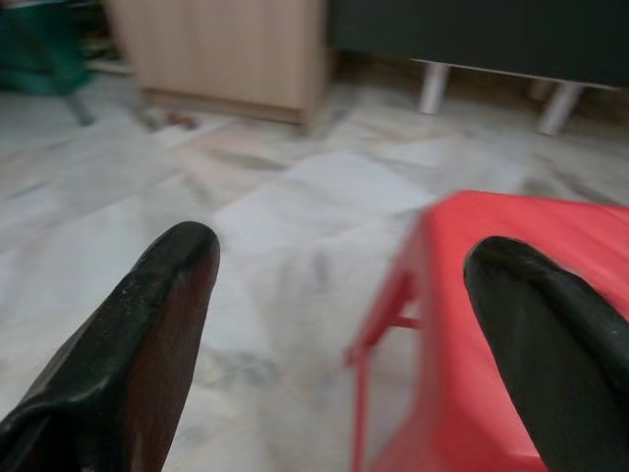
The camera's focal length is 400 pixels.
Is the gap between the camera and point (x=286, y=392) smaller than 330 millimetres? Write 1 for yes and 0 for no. 0
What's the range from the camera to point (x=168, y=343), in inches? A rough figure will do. Approximately 3 inches.
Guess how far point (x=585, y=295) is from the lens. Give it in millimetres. The depth is 70 millimetres.
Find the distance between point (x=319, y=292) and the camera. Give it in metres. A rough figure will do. 0.85 metres, roughly.
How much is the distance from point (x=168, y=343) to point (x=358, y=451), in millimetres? Approximately 559 millimetres.
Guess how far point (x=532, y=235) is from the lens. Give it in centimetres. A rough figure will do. Close to 37 centimetres.
